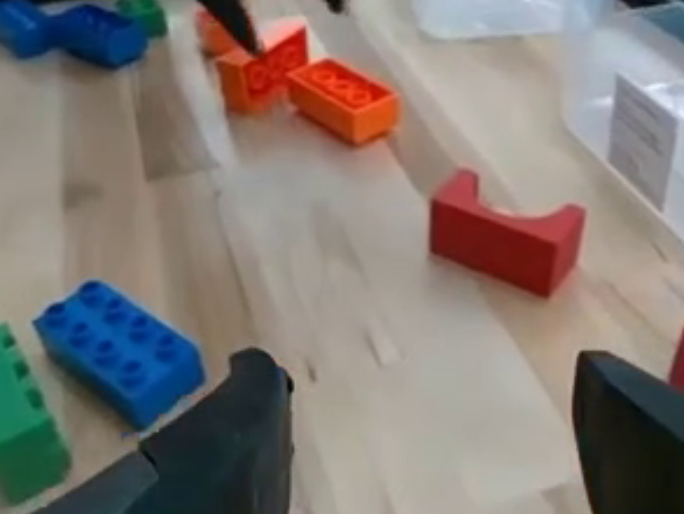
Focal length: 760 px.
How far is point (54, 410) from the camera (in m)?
0.287
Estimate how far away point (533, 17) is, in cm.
51.5
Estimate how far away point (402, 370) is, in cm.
29.5
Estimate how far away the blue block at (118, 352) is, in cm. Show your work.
True size: about 3.4 cm
Opposite edges: (90, 387), (149, 315)
Size in the image = sqrt((149 - 90)^2 + (387 - 315)^2) = 93 px
Depth = focal length * true size / size in the image = 760 * 3.4 / 93 = 27.8 cm
